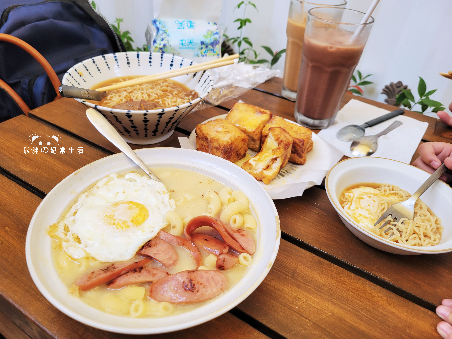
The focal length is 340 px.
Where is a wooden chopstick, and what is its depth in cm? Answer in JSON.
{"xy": [173, 73], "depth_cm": 43.1}
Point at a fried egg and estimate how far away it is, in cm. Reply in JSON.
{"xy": [115, 218], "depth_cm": 29.6}
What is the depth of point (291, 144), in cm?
39.7
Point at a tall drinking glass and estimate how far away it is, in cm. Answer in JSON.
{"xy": [328, 63], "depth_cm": 44.0}
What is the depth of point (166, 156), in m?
0.35
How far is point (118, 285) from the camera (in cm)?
26.2
